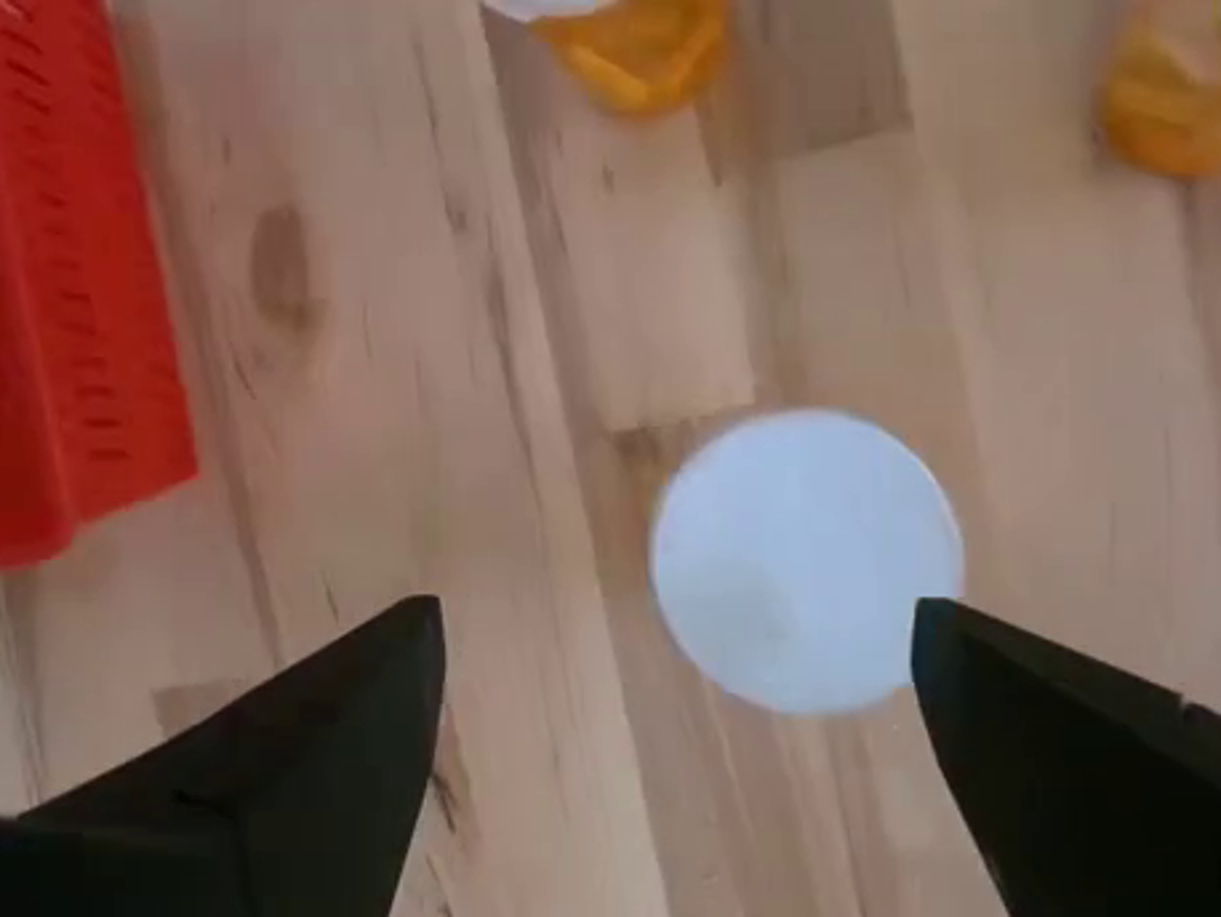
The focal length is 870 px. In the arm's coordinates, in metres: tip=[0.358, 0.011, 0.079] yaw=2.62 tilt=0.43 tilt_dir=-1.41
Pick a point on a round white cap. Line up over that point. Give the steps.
Round white cap: pixel (803, 523)
Where the gripper would land: (714, 603)
Offset right in the image ≈ 0.014 m
Offset up in the image ≈ 0.012 m
Image right, in the arm's axes = (cos(yaw), sin(yaw)) = (cos(2.62), sin(2.62)) = (-0.867, 0.498)
Image up, in the arm's axes = (-sin(yaw), cos(yaw)) = (-0.498, -0.867)
Move = offset right × image right + offset up × image up = 0.014 × (-0.867, 0.498) + 0.012 × (-0.498, -0.867) = (-0.018, -0.003) m
Target = tip + move = (0.358, 0.011) + (-0.018, -0.003) = (0.340, 0.008) m
Length of the move = √((-0.018)² + (-0.003)²) = 0.018 m
Lined up already (within 0.02 m)? 0.018 < 0.02, so yes
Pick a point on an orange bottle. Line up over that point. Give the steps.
Orange bottle: pixel (638, 49)
Where the gripper would land: (714, 603)
Offset right in the image ≈ -0.024 m
Offset up in the image ≈ 0.105 m
Image right, in the arm's axes = (cos(yaw), sin(yaw)) = (cos(2.62), sin(2.62)) = (-0.867, 0.498)
Image up, in the arm's axes = (-sin(yaw), cos(yaw)) = (-0.498, -0.867)
Move = offset right × image right + offset up × image up = -0.024 × (-0.867, 0.498) + 0.105 × (-0.498, -0.867) = (-0.031, -0.103) m
Target = tip + move = (0.358, 0.011) + (-0.031, -0.103) = (0.327, -0.092) m
Length of the move = √((-0.031)² + (-0.103)²) = 0.108 m
Lined up already (within 0.02 m)? 0.108 ≥ 0.02, so no
